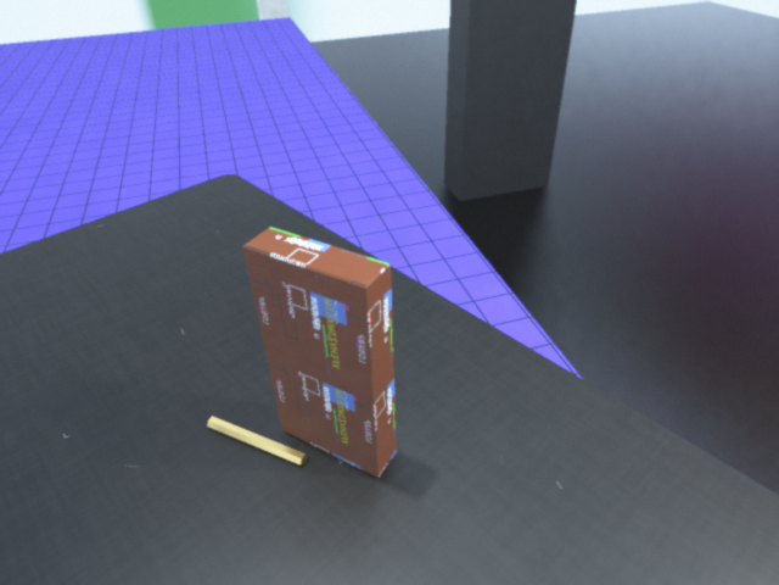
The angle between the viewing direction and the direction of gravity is 53°.
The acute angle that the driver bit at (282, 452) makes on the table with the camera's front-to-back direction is 63°.
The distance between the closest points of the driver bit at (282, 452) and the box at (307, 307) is 8 millimetres.
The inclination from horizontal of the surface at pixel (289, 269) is 89°.
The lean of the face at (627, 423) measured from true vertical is 90°.
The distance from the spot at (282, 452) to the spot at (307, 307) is 97 millimetres.
